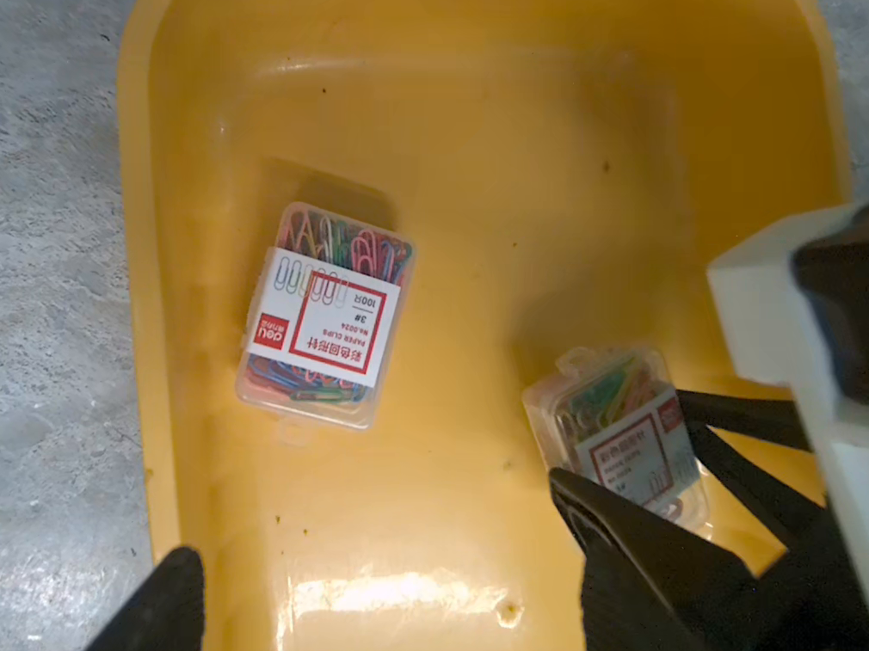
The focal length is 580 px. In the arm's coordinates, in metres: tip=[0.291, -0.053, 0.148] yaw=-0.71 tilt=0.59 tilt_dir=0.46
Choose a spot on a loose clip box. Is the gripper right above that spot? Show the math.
Loose clip box: pixel (326, 330)
Spot straight below the gripper: (310, 415)
Error right in the image ≈ 0.005 m
Error up in the image ≈ 0.028 m
Image right, in the arm's axes = (cos(yaw), sin(yaw)) = (cos(-0.71), sin(-0.71)) = (0.758, -0.652)
Image up, in the arm's axes = (-sin(yaw), cos(yaw)) = (0.652, 0.758)
Move = error right × image right + error up × image up = 0.005 × (0.758, -0.652) + 0.028 × (0.652, 0.758) = (0.022, 0.018) m
New position = tip + move = (0.291, -0.053) + (0.022, 0.018) = (0.313, -0.035) m
Length of the move = √(0.022² + 0.018²) = 0.028 m
Lined up (within 0.02 m)? 0.028 ≥ 0.02, so no
